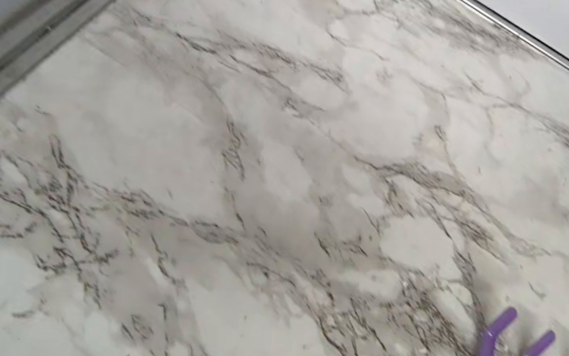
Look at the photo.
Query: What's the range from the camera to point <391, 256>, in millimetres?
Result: 304
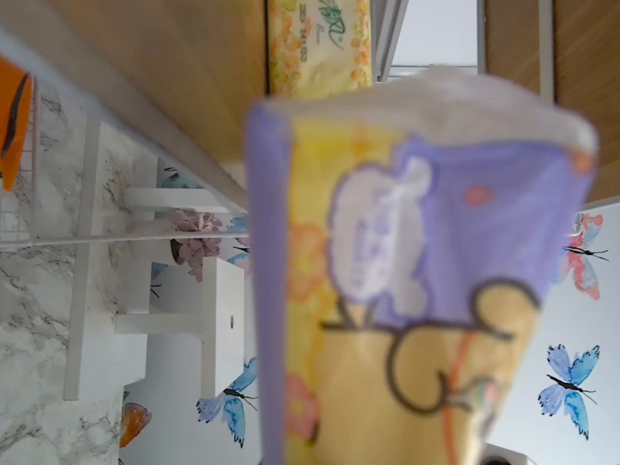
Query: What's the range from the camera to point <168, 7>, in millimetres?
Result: 69
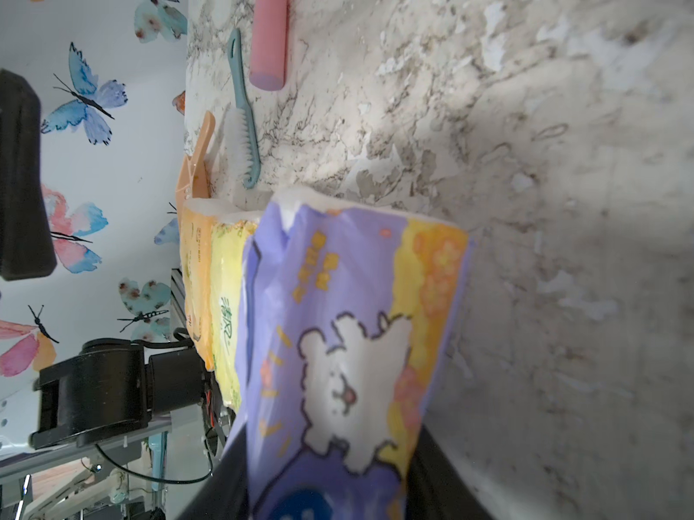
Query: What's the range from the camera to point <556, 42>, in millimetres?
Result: 92
